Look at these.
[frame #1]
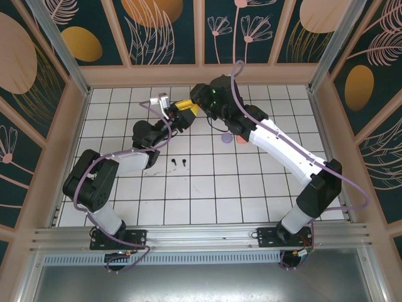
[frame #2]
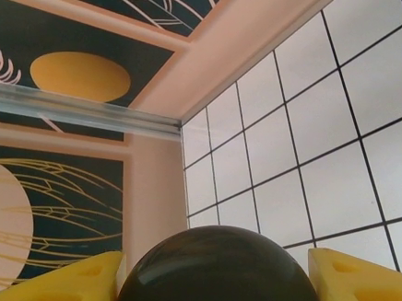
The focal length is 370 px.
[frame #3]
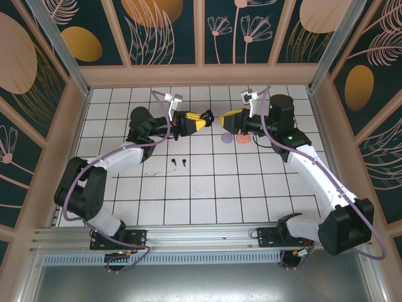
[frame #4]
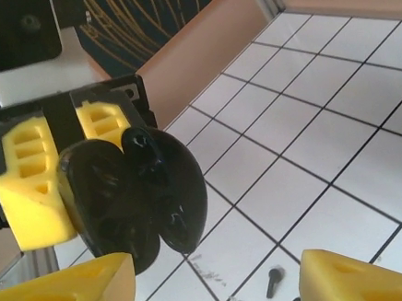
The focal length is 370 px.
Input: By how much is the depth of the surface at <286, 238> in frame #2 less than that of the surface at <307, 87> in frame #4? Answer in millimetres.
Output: 94 mm
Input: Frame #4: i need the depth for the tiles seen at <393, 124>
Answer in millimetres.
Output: approx. 457 mm
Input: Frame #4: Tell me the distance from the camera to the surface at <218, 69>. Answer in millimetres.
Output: approx. 812 mm
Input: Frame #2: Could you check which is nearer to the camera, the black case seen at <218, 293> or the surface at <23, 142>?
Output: the black case seen at <218, 293>
